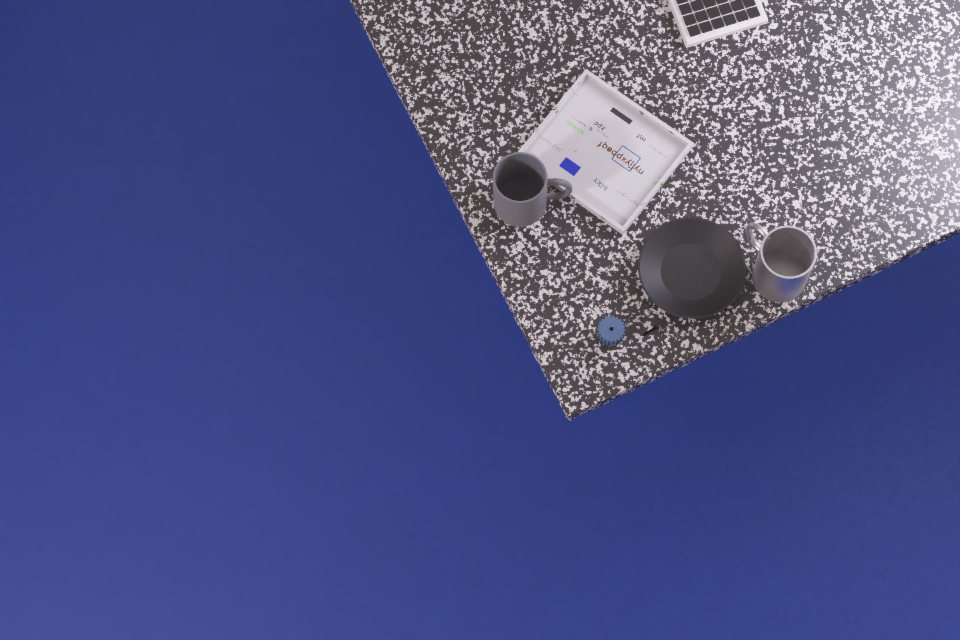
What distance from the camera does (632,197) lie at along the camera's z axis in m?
2.830

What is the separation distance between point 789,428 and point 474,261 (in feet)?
2.247

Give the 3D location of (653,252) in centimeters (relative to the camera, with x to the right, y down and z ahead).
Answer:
(25.1, -9.7, 279.3)

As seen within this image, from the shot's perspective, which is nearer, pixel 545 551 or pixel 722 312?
pixel 722 312

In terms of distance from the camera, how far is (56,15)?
3.950 metres

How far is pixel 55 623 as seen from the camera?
140.48 inches

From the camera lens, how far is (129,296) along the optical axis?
148.06 inches

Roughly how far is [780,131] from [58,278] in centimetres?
157.5

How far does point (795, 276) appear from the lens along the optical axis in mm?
2680

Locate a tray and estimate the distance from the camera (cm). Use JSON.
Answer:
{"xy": [607, 150], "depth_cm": 285.4}

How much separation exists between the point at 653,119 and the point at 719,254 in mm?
228

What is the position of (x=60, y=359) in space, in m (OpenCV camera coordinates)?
(-0.808, 0.076, 3.724)

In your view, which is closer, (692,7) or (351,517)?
(692,7)

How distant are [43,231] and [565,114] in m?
1.364

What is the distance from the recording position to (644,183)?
283.7cm

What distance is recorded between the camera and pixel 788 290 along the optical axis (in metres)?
2.729

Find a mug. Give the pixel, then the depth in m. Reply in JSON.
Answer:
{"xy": [781, 261], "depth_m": 2.794}

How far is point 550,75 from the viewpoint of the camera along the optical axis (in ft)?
9.502
